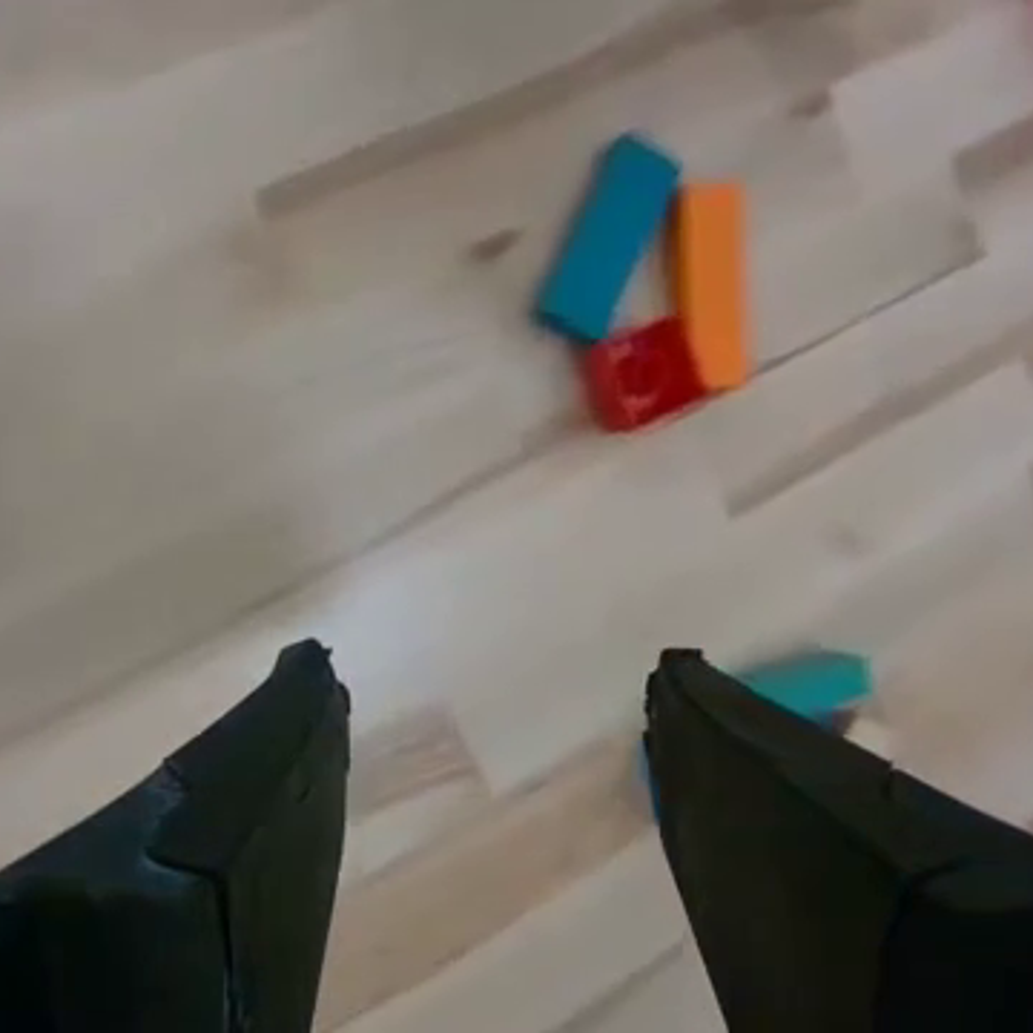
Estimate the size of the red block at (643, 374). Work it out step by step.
Real span ≈ 3.7 cm
Edges: (590, 394), (690, 357)
Span in pixels = √((690 − 590)² + (394 − 357)²) = 107 px
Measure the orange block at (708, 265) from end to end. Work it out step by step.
Real span ≈ 7.2 cm
Edges: (706, 184), (712, 388)
Span in pixels = √((712 − 706)² + (388 − 184)²) = 204 px
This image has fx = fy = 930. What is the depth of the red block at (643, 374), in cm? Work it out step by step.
Depth = focal length × real span / span in pixels = 930 × 3.7 / 107 = 32.2 cm
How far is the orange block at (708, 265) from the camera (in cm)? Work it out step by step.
Depth = focal length × real span / span in pixels = 930 × 7.2 / 204 = 32.8 cm
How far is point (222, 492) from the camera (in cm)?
30.0
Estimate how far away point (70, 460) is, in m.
0.287
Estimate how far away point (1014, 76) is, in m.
0.381
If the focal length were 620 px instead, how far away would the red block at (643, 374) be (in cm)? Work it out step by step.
Depth = focal length × real span / span in pixels = 620 × 3.7 / 107 = 21.4 cm
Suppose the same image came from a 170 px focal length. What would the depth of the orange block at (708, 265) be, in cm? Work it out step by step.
Depth = focal length × real span / span in pixels = 170 × 7.2 / 204 = 6.0 cm
